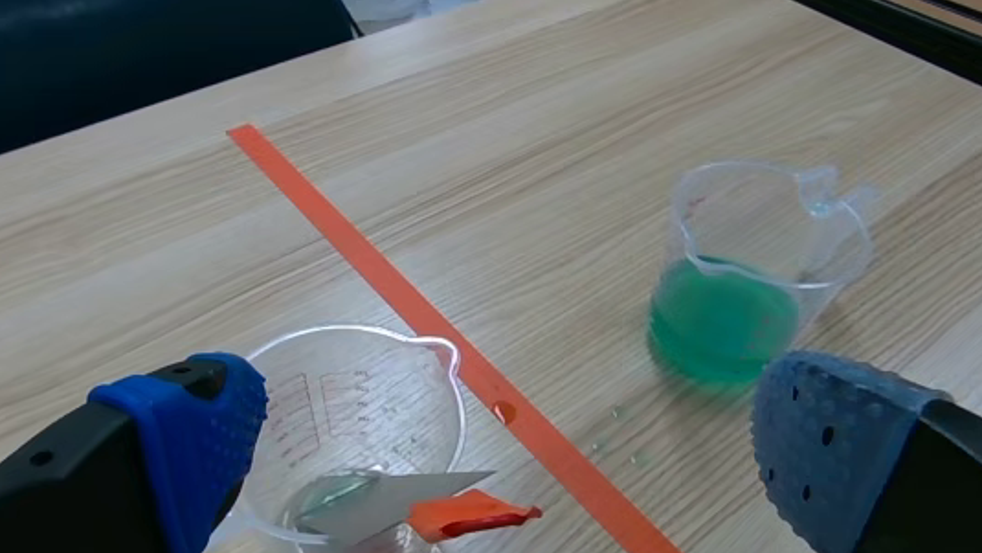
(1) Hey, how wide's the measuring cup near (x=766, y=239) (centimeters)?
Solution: 8.1 centimeters.
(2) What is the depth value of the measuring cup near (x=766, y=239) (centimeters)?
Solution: 39.3 centimeters.
